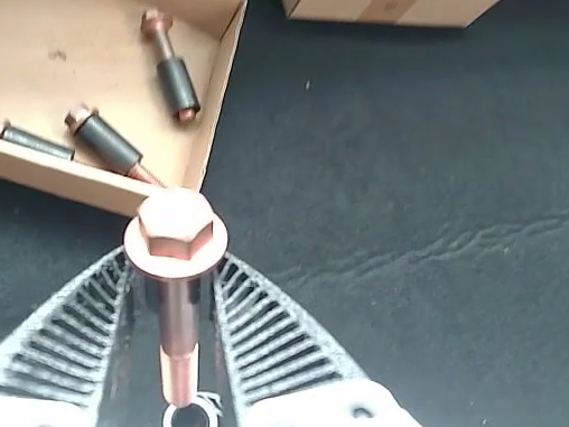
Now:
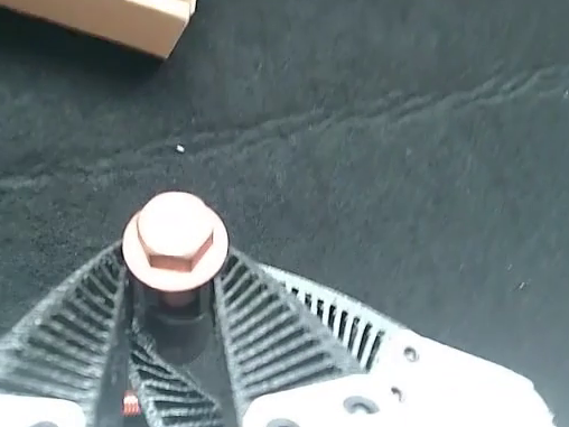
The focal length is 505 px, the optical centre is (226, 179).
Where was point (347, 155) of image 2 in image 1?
[322, 305]
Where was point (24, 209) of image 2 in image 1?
hidden
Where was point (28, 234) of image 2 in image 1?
hidden
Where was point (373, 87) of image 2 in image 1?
[341, 248]
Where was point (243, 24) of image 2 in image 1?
[235, 199]
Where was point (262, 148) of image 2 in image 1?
hidden
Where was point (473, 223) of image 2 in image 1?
[434, 365]
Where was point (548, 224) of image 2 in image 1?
[501, 365]
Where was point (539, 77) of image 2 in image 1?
[481, 236]
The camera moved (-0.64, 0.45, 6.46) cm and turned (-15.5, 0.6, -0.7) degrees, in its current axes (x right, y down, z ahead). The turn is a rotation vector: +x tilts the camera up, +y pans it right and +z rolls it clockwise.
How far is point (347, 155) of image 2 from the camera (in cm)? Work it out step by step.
Match in image 1: (322, 305)
Lens distortion: small
Corrected for the turn = (322, 305) rotated by (15.5, -0.6, 0.7) degrees = (313, 167)
Parallax in x = 313 - 347 = -34 px
Pixels from centre = 313 - 226 = 87 px
Depth = (focal length × move right - pixels from centre × move ahead) / parallax = (505 × (-0.64) - 87 × 6.46) / (-34) = (-323.2 - 562.02) / (-34) = -885.22 / (-34) = 26.0 cm
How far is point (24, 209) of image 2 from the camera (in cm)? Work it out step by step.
Match in image 1: hidden, so can't triangulate
Depth by eye ≈ 21.6 cm
